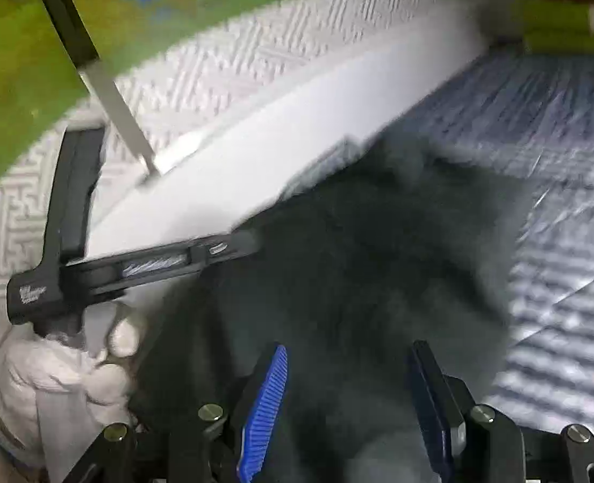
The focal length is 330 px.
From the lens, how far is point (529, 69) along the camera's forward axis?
685 millimetres

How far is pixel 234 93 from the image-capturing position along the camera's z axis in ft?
1.62

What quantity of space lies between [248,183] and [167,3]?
0.34 metres

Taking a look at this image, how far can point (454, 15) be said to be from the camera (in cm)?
77.9

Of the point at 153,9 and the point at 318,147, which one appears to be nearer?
the point at 153,9

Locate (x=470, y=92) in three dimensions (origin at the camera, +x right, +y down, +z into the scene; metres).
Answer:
(0.433, -0.396, 0.710)

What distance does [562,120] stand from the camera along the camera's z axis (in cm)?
42.3

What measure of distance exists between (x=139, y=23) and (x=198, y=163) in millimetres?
250

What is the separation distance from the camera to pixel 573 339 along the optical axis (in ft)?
0.59

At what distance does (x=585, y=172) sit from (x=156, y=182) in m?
0.62

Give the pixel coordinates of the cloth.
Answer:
[359, 300]

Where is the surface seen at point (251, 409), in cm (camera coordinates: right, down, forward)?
(-1.4, 4.7, 8.4)

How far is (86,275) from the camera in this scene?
0.443 ft

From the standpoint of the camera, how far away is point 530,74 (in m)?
0.65

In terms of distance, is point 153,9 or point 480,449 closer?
point 480,449

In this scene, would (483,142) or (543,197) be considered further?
(483,142)

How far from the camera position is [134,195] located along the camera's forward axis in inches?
18.26

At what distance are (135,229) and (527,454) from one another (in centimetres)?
53.3
